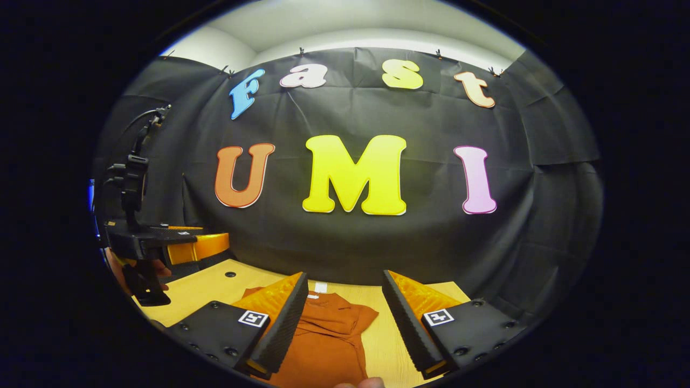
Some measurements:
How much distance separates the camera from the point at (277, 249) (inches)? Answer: about 24.2 inches
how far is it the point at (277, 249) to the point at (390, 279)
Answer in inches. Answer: about 23.7 inches
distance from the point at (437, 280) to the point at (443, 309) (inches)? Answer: about 27.4 inches
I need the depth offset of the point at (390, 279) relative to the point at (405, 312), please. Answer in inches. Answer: about 1.7 inches
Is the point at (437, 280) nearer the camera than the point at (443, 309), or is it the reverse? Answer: the point at (443, 309)
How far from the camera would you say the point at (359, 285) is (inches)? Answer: about 24.4 inches
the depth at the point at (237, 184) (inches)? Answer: about 24.2 inches
